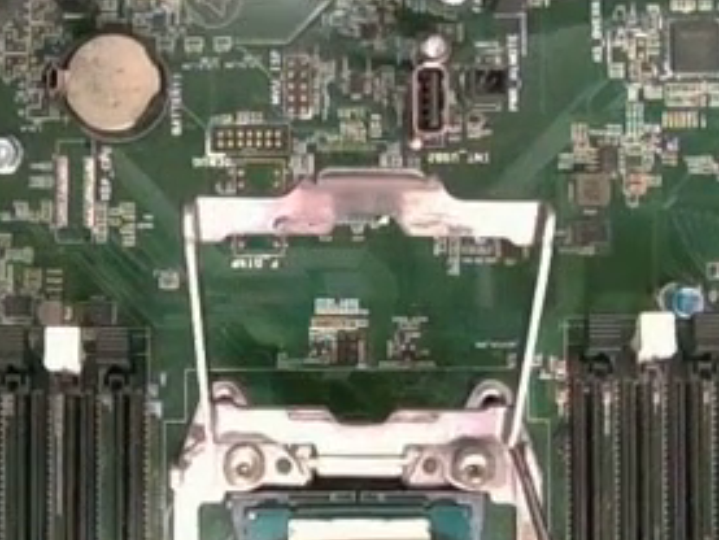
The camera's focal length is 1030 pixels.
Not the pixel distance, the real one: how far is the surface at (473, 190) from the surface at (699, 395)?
6.2 cm
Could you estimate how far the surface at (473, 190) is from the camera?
21.5 cm
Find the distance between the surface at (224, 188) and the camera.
21.6 cm
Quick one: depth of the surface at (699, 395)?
21.2 cm
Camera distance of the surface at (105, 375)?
20.4 cm
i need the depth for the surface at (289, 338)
21.5 cm
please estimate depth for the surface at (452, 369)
21.5 cm
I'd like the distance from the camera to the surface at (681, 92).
21.8 cm
